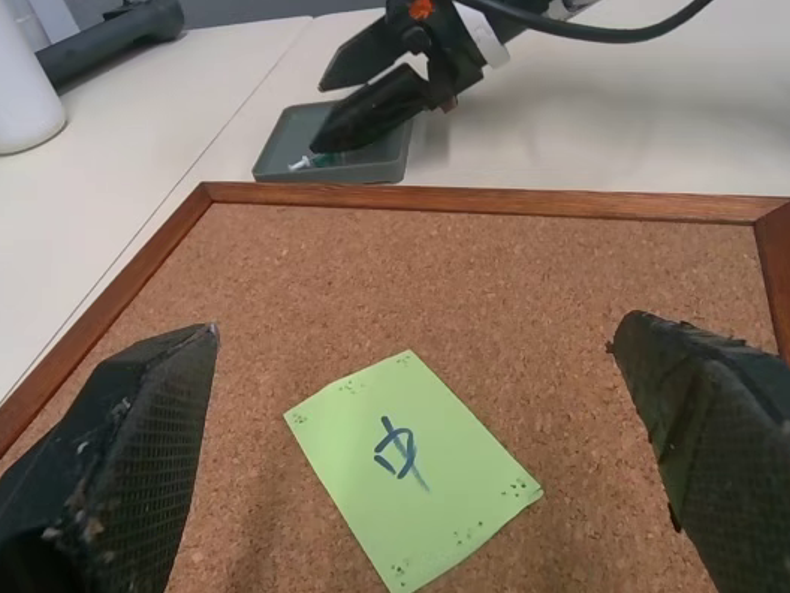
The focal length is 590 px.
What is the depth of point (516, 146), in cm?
33.2
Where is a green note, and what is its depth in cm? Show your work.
Position in the image: (424, 490)
Edge pixels: (339, 508), (479, 421)
Apparent span = √((479 − 339)² + (508 − 421)²) = 165 px
Real span ≈ 5.2 cm
Depth = focal length × real span ÷ apparent span = 590 × 5.2 ÷ 165 = 18.6 cm
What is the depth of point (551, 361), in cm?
20.4
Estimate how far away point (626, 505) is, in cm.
16.2
